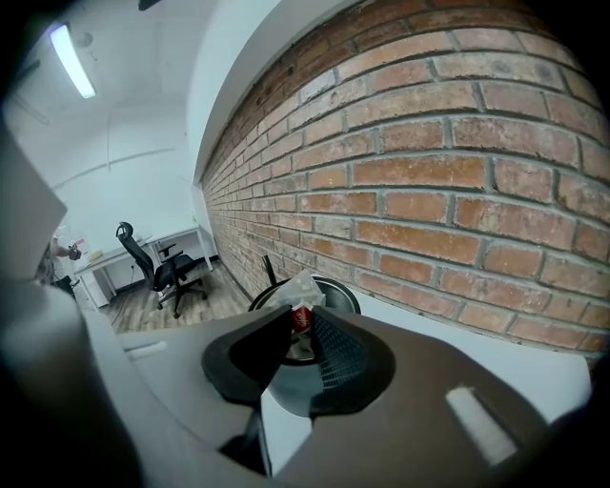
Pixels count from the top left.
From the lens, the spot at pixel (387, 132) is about 7.0in away.
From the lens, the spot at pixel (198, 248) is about 77.6in away.
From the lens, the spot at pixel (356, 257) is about 11.6in away.
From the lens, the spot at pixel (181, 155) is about 61.9in away.
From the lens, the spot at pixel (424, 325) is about 7.4in away.
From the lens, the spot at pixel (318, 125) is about 10.3in away.
